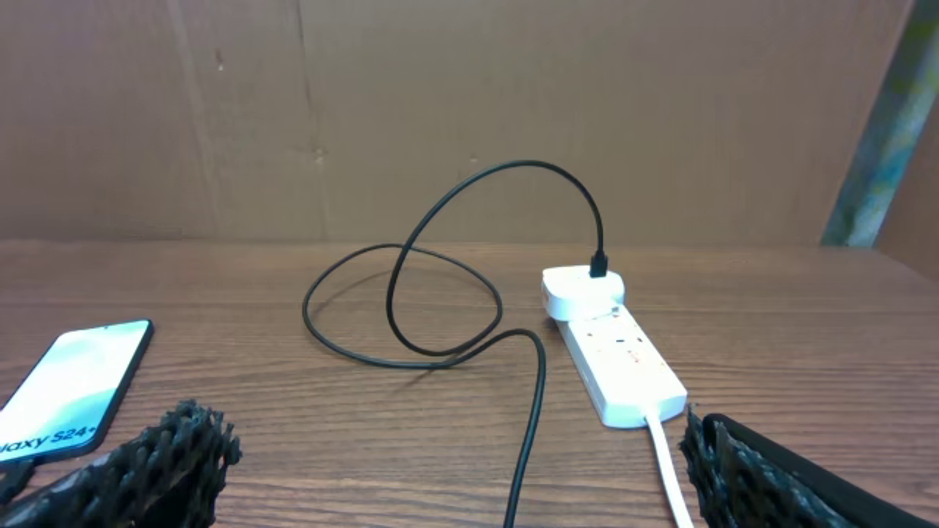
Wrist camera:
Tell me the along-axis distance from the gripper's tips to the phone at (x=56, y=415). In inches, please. 7.2 in
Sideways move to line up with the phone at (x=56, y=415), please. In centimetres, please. left 29.0 cm
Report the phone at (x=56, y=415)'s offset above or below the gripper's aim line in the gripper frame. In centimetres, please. down 16.6 cm
